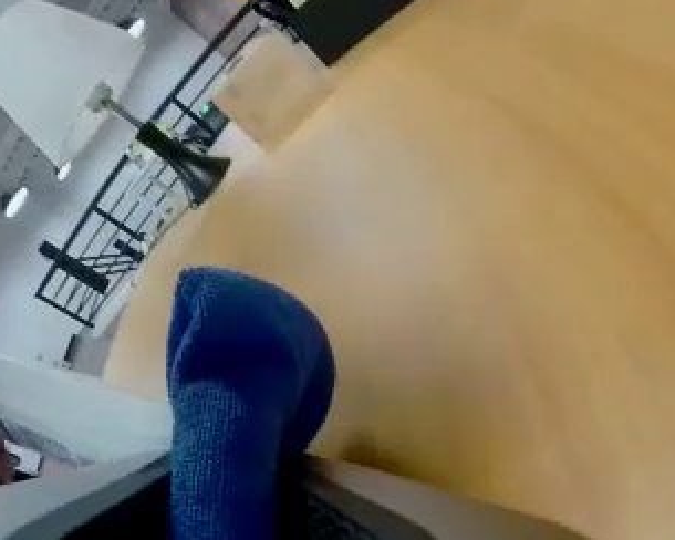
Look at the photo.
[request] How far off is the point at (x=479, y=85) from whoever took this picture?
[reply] Around 0.192 m.
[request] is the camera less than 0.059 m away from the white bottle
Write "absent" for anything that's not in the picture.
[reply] absent
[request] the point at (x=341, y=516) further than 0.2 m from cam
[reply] No.
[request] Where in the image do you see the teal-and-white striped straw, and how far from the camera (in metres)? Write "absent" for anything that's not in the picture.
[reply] absent
